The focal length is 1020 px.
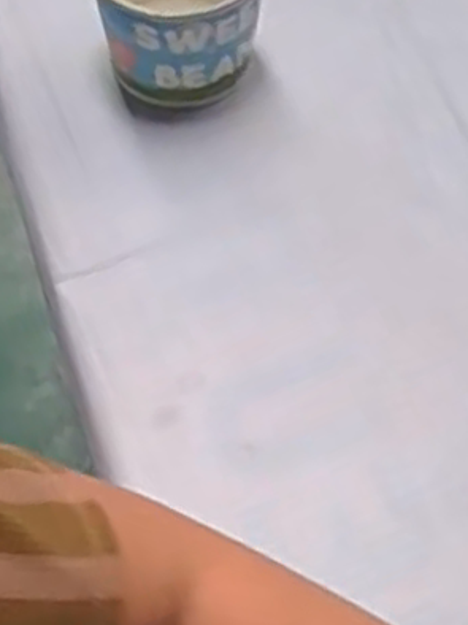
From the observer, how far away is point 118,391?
483 millimetres

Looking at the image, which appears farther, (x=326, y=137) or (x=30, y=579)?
(x=326, y=137)

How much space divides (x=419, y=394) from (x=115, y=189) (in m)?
0.194

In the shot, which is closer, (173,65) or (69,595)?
(69,595)

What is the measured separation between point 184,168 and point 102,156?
47 mm

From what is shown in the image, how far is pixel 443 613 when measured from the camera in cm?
43.4

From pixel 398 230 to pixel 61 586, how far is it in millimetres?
309

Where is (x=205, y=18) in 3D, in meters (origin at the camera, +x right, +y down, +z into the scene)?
(-0.014, -0.144, 0.509)

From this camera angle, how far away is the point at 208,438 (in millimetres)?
475

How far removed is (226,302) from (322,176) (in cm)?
8.8

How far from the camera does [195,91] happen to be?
559mm

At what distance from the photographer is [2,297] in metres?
1.391

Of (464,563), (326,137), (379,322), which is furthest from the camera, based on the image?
(326,137)

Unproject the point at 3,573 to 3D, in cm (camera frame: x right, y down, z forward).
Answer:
(-5.5, 6.3, 24.6)

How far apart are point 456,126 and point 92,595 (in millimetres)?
370

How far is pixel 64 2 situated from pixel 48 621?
45.5cm

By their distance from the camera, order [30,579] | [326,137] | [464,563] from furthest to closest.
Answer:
[326,137] > [464,563] > [30,579]

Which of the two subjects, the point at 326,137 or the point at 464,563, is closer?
the point at 464,563

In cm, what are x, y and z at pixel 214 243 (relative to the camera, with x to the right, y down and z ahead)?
(-1.0, -3.5, 52.3)

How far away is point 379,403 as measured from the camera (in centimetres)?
47.9

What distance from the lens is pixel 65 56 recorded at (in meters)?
0.601

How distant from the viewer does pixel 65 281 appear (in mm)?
513

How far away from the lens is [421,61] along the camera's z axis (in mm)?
584
